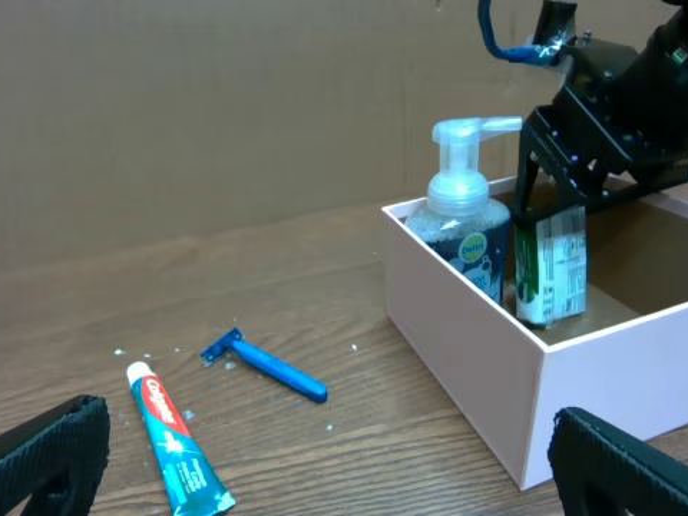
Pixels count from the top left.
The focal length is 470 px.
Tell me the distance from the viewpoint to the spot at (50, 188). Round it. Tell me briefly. From where the picture was taken, the spot at (50, 188) is about 54 centimeters away.
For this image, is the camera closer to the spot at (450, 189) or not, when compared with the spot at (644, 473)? nope
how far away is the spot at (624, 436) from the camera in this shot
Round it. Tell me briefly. Relative to the camera, the spot at (624, 436) sits at a depth of 8 centimeters.
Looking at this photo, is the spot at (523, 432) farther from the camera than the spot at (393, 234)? nope
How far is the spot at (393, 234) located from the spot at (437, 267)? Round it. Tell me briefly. Taking depth into account, the spot at (393, 234) and the spot at (437, 267) are 7 centimeters apart.
